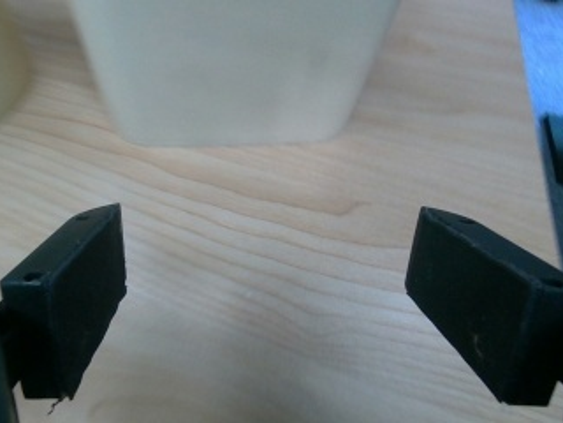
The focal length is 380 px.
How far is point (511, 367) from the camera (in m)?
0.07
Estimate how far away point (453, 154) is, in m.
0.22
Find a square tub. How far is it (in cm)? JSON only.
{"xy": [234, 71], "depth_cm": 17.5}
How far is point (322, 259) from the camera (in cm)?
17.5
